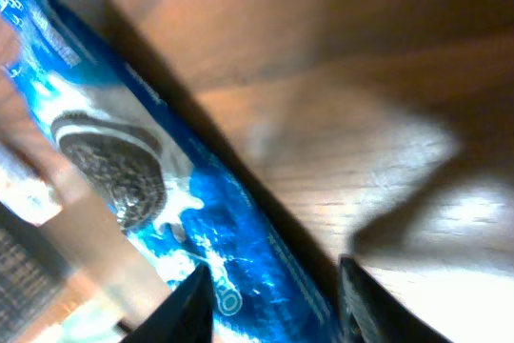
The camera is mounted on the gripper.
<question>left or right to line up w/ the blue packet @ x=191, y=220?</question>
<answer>left</answer>
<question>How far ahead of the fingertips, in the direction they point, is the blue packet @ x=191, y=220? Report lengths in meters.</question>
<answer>about 0.007 m</answer>
